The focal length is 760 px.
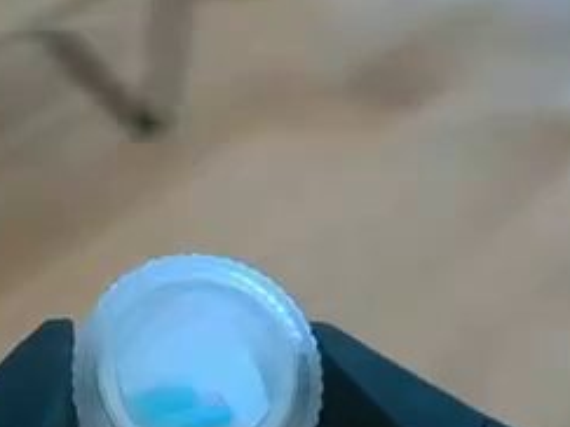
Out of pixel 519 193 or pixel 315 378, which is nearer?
pixel 315 378

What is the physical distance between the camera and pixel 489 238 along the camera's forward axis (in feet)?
1.601

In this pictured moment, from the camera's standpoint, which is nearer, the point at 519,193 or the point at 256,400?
the point at 256,400

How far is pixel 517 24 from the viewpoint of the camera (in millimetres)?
598

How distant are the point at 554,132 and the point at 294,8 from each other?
0.193 m

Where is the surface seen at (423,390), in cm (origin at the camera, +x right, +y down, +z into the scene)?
(1.4, 1.9, 8.5)

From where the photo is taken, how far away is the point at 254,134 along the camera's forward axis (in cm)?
49.0

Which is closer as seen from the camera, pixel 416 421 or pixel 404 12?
pixel 416 421

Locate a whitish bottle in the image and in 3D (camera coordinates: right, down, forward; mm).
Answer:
[193,390], at (-12, 22, 94)

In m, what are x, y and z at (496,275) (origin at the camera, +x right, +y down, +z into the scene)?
(0.118, 0.037, 0.474)

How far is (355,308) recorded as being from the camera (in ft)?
1.444

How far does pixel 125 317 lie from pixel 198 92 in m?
0.414

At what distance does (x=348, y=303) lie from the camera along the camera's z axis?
0.441 metres

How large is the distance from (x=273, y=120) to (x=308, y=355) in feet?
1.345

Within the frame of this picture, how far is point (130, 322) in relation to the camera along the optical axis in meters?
0.097

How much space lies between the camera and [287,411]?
9.6cm

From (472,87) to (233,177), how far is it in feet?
0.616

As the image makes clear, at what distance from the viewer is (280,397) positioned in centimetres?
9.6
